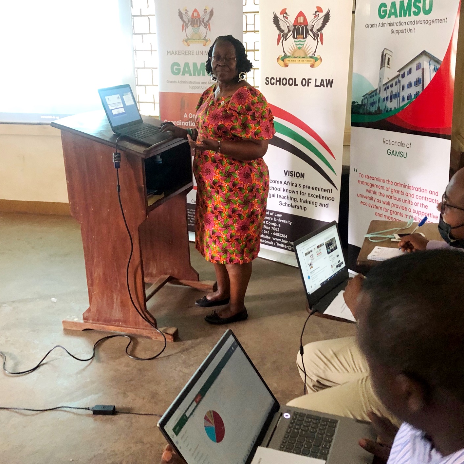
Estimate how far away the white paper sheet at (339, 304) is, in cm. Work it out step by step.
Edges: (323, 312), (351, 312)
True size ≈ 9.9 cm
Apparent size = 351 - 323 = 28 px
Focal length ≈ 500 px
Distance = focal length · true size / apparent size = 500 · 9.9 / 28 = 176.8 cm
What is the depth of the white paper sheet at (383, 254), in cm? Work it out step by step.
Edges: (371, 250), (404, 253)
True size ≈ 12.6 cm
Apparent size = √((404 - 371)² + (253 - 250)²) = 33 px
Distance = focal length · true size / apparent size = 500 · 12.6 / 33 = 190.9 cm
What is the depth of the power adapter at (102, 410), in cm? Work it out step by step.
Edges: (91, 409), (115, 409)
True size ≈ 10.1 cm
Apparent size = 115 - 91 = 24 px
Distance = focal length · true size / apparent size = 500 · 10.1 / 24 = 210.4 cm
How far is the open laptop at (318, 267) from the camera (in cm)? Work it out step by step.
Edges: (305, 235), (324, 312)
True size ≈ 30.3 cm
Apparent size = √((324 - 305)² + (312 - 235)²) = 79 px
Distance = focal length · true size / apparent size = 500 · 30.3 / 79 = 191.8 cm
